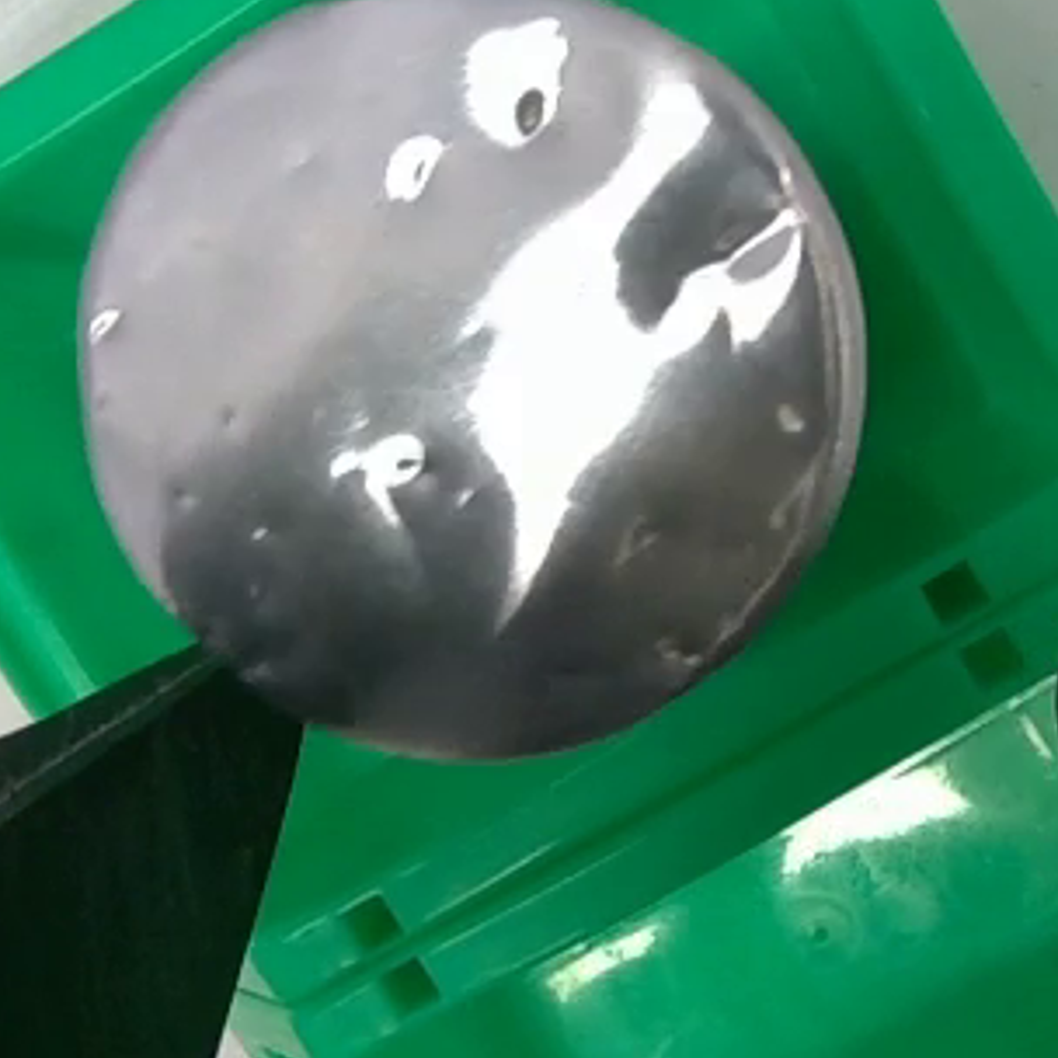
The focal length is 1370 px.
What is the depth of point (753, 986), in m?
0.259
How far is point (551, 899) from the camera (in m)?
0.177
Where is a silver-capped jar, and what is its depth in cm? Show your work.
Pixel: (478, 363)
Opposite edges: (81, 370), (864, 370)
Size in pixels = 864 - 81 = 783 px
Physical size ≈ 5.6 cm
Distance = focal length × physical size / size in pixels = 1370 × 5.6 / 783 = 9.8 cm
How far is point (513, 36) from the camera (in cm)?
9.0
